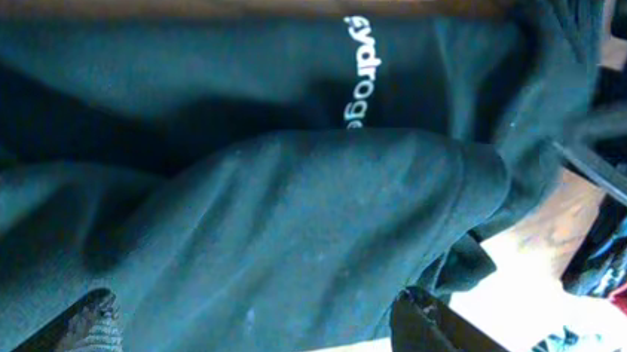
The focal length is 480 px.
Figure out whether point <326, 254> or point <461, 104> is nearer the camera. Point <326, 254>.
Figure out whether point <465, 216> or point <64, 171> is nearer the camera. Point <64, 171>.
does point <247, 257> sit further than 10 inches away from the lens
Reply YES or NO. NO.
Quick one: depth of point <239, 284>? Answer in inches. 7.4 inches.
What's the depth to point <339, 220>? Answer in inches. 7.7 inches.
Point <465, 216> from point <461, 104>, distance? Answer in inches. 2.2 inches.
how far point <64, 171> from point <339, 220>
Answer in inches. 4.1 inches.
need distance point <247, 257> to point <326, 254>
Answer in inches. 1.7 inches.
